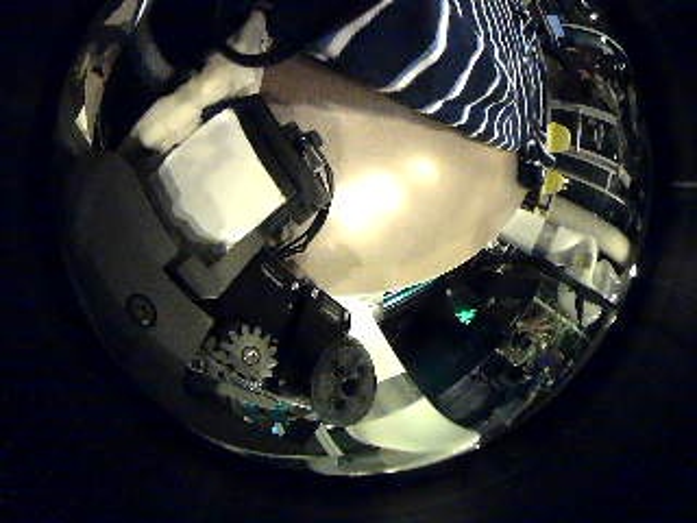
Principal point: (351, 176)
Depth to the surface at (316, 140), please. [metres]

It's about 0.065 m away.

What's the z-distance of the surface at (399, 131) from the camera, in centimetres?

8.3 cm or so.

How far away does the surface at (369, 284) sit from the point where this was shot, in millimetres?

Around 112 mm.

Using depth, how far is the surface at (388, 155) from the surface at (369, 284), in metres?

Approximately 0.098 m.

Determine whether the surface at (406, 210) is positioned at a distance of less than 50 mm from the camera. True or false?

False

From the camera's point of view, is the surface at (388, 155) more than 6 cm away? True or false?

True

